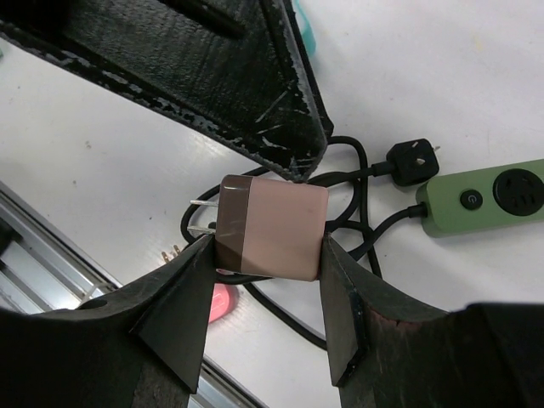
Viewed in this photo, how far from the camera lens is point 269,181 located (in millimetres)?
135

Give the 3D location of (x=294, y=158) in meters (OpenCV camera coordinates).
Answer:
(0.004, -0.011, 0.083)

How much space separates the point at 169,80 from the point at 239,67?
1.6 cm

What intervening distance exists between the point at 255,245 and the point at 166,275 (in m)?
0.04

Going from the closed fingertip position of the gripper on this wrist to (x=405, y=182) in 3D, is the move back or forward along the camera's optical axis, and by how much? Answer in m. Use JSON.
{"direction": "forward", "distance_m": 0.125}

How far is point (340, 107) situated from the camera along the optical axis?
1.030ft

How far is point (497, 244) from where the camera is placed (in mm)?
272

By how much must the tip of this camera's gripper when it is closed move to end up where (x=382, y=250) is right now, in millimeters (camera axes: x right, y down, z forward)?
(93, 22, 133)

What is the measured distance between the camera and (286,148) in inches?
3.20

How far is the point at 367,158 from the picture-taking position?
0.984 ft

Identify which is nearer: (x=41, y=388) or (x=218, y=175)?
(x=41, y=388)

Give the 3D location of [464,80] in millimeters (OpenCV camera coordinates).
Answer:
(171, -112, 304)

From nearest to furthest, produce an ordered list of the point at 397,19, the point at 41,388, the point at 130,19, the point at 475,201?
the point at 41,388 < the point at 130,19 < the point at 475,201 < the point at 397,19

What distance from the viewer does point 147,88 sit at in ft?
0.25

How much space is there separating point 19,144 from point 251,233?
35.0 centimetres

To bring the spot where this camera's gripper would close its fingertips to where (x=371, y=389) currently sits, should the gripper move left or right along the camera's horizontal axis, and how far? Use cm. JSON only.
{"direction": "right", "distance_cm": 2.4}

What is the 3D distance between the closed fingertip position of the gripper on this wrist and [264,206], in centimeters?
2.3

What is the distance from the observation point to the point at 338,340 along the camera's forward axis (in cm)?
9.1

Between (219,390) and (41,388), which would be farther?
(219,390)

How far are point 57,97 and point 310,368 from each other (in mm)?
374

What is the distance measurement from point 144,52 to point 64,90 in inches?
14.16

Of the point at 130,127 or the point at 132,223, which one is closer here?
the point at 132,223

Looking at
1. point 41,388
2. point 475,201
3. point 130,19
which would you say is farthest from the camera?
point 475,201

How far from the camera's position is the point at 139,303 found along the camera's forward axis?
76 millimetres

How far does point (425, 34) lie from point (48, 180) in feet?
1.32

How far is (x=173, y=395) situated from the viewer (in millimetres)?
89

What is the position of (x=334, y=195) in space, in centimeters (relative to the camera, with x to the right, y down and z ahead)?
(5.0, -0.6, 29.7)
